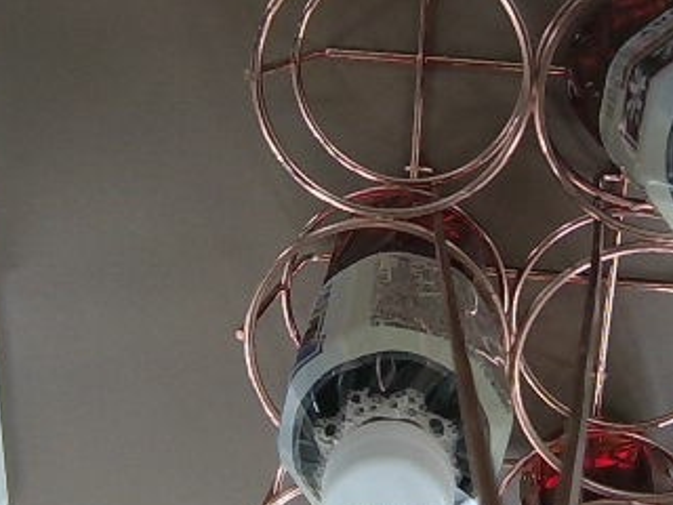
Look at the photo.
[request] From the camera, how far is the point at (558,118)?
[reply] I'd say 15.8 inches.
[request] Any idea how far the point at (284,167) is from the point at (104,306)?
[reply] Around 4.3 inches.
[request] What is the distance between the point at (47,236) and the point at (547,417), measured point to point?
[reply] Roughly 9.5 inches in a straight line.
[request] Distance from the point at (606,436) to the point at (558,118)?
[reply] My estimate is 5.5 inches.
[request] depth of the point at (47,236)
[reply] It's about 18.0 inches away.
